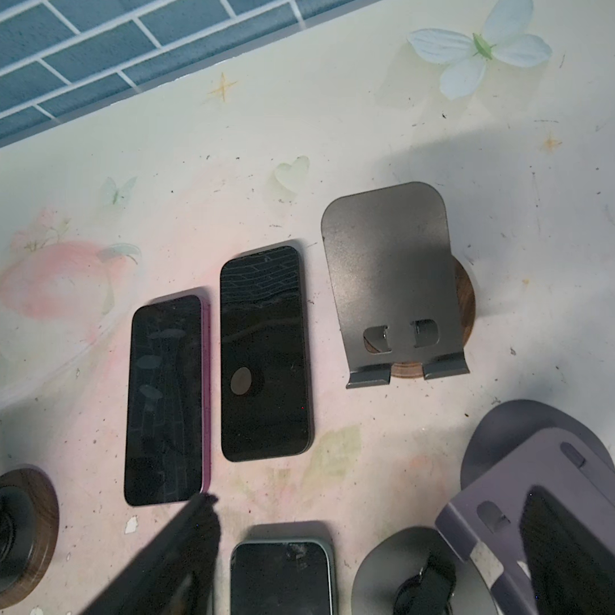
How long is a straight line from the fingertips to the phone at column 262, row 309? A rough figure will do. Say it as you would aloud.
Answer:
two hundred twenty-seven millimetres
